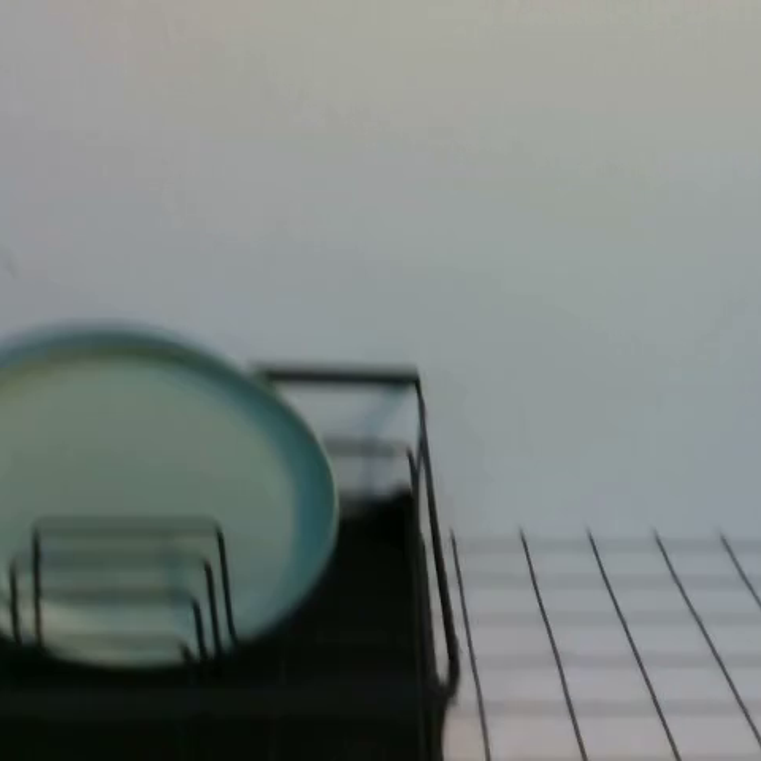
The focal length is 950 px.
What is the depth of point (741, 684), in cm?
53.1
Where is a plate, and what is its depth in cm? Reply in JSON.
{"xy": [167, 508], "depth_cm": 49.2}
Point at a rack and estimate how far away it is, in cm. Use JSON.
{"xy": [343, 682], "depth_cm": 48.0}
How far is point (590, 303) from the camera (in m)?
0.57
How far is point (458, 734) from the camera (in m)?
0.47
